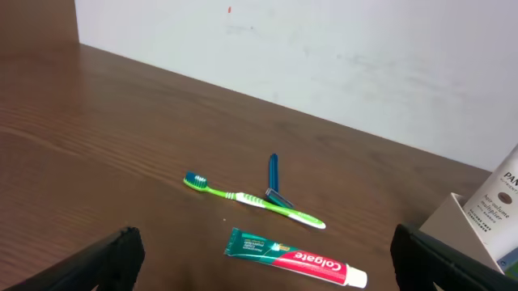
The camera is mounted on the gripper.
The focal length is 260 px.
| the toothbrush @ column 195, row 181 left/right from fingers | left: 0.081 m |
| depth to the toothbrush @ column 195, row 181 | 0.329 m |
| the toothpaste @ column 248, row 246 L-R distance from jaws | left: 0.012 m |
